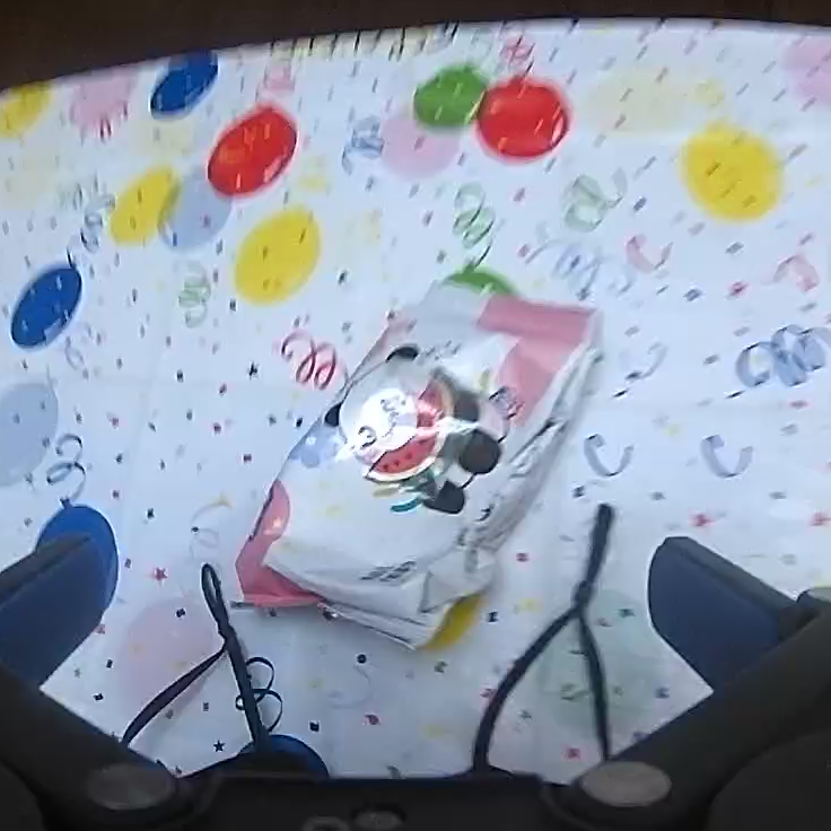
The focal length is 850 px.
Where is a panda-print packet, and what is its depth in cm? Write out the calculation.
Pixel: (383, 523)
Edges: (329, 408), (525, 510)
Apparent size = √((525 − 329)² + (510 − 408)²) = 221 px
Real size ≈ 7.0 cm
Distance = focal length × real size ÷ apparent size = 850 × 7.0 ÷ 221 = 26.9 cm
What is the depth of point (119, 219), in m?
0.378
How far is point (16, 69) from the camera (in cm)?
172.4
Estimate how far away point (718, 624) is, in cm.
10.5
